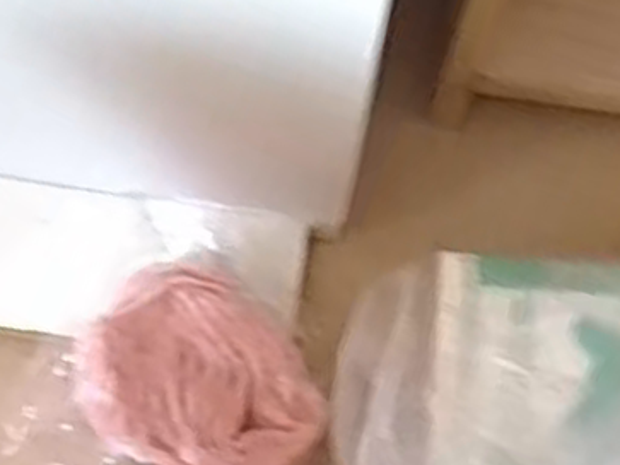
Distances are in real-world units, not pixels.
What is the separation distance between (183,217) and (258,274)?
5.2cm

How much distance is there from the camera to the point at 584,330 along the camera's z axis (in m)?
0.467

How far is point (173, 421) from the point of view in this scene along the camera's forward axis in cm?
55.7

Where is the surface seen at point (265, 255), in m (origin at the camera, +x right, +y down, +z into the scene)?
(-0.023, 0.012, 0.617)

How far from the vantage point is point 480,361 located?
1.514ft

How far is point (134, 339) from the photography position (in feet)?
1.828

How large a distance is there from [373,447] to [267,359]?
0.189 meters

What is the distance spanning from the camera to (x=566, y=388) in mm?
457

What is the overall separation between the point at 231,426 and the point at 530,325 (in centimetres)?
16.5

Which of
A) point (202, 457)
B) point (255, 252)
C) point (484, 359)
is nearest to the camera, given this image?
point (484, 359)

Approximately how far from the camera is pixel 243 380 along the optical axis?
0.567 meters

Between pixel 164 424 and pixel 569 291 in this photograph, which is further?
pixel 164 424

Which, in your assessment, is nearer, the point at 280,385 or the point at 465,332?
the point at 465,332

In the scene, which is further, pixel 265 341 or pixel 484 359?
pixel 265 341

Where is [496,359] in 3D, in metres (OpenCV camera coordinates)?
(0.072, 0.049, 0.462)

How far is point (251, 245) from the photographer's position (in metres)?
0.616

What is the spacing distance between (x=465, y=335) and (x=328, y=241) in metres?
0.177

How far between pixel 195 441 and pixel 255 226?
0.399ft

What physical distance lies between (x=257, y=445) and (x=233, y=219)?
0.122m

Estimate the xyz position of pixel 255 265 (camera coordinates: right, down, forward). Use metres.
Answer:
(-0.028, 0.017, 0.614)

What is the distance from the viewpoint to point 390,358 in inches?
16.54

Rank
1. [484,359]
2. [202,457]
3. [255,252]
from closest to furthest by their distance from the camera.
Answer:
1. [484,359]
2. [202,457]
3. [255,252]

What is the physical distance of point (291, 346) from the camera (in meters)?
0.581
